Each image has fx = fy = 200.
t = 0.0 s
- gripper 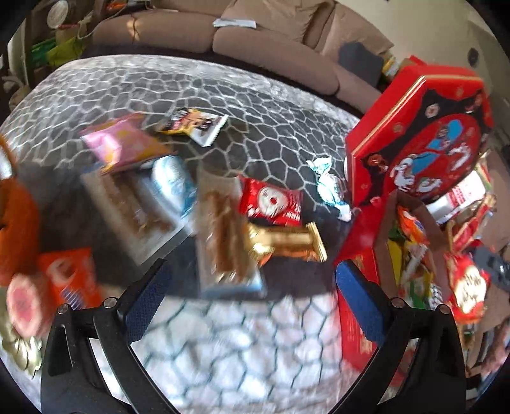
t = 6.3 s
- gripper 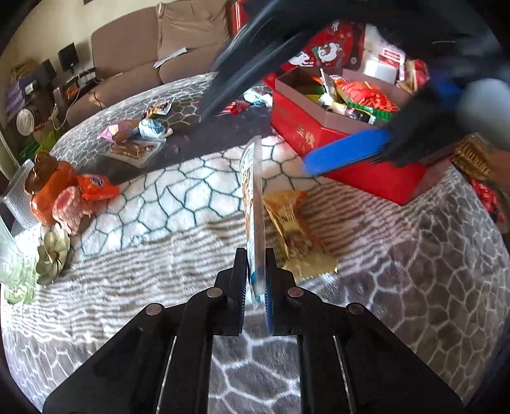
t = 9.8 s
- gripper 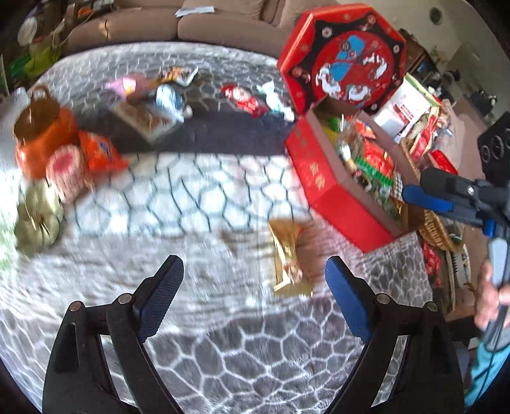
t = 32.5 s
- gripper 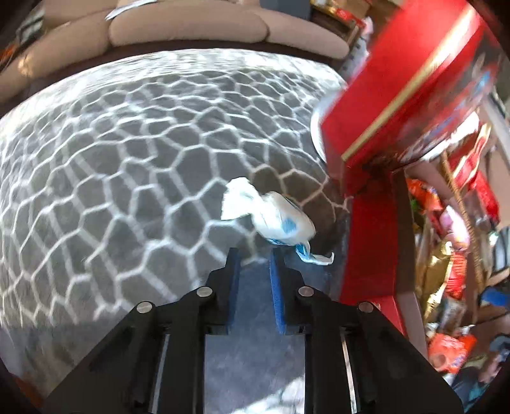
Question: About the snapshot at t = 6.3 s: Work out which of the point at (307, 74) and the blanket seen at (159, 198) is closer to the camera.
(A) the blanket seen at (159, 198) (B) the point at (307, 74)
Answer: (A)

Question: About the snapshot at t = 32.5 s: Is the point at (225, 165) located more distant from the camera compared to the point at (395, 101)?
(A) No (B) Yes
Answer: (B)

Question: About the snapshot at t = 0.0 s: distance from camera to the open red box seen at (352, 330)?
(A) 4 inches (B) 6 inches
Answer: (B)

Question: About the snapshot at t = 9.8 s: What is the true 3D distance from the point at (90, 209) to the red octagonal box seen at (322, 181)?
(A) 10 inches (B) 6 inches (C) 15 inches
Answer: (A)

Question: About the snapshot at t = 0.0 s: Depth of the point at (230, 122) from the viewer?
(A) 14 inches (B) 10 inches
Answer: (B)

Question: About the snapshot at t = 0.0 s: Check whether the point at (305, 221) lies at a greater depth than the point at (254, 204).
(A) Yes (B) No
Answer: (A)

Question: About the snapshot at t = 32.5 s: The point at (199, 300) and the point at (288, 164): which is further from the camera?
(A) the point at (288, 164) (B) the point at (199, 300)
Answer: (A)

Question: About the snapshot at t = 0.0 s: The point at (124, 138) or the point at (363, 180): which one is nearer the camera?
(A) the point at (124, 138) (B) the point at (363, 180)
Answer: (A)

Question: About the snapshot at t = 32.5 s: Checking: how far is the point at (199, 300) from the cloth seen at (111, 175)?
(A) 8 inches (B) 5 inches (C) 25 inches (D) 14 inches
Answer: (B)

